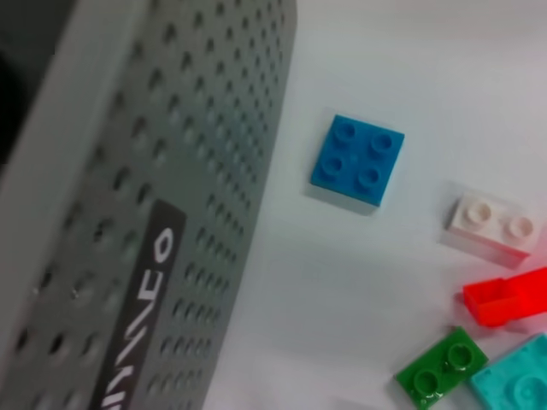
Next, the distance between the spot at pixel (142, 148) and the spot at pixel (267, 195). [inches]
Estimated: 5.1 inches.
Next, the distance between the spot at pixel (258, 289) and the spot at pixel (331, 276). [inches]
Estimated: 1.2 inches.
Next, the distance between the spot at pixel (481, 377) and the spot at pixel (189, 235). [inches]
Estimated: 5.0 inches.
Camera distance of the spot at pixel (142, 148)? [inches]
The camera is 4.0 inches from the spot at pixel (142, 148).
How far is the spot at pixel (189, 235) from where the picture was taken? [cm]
I'd say 13.6 centimeters.
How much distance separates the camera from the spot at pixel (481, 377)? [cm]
19.2 centimeters.
